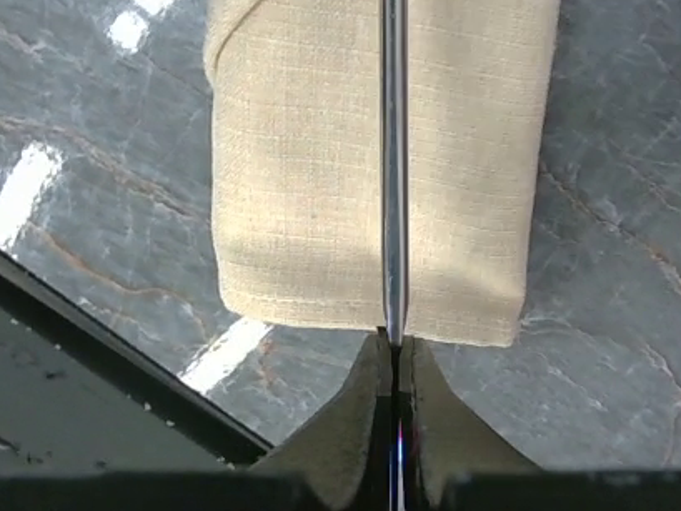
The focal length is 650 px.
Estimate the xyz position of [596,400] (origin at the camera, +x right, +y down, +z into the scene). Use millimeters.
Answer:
(96, 54, 235)

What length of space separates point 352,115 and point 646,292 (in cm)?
11.6

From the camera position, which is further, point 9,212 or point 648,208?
point 9,212

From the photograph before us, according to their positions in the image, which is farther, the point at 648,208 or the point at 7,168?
the point at 7,168

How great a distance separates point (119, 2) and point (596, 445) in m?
0.23

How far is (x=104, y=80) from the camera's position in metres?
0.21

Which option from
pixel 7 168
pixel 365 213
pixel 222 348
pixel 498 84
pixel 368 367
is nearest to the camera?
pixel 368 367

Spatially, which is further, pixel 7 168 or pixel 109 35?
pixel 7 168

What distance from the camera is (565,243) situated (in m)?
0.21

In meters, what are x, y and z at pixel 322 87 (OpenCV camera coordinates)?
(-0.004, -0.044, 0.172)

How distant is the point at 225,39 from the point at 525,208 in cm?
9.3

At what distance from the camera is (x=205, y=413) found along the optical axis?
0.912 feet

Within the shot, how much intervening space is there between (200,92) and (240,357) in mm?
102

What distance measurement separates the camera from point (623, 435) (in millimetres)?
241

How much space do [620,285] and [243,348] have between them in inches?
5.49

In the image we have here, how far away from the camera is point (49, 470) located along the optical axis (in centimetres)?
30.3

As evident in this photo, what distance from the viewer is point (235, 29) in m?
0.17

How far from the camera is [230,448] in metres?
0.28

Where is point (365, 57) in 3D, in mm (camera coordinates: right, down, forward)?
(7, -51, 167)

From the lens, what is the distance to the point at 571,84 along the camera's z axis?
182 millimetres

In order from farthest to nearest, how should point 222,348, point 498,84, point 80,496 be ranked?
point 222,348 > point 498,84 > point 80,496

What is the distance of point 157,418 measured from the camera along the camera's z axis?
28.0cm

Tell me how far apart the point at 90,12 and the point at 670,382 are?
0.747 feet
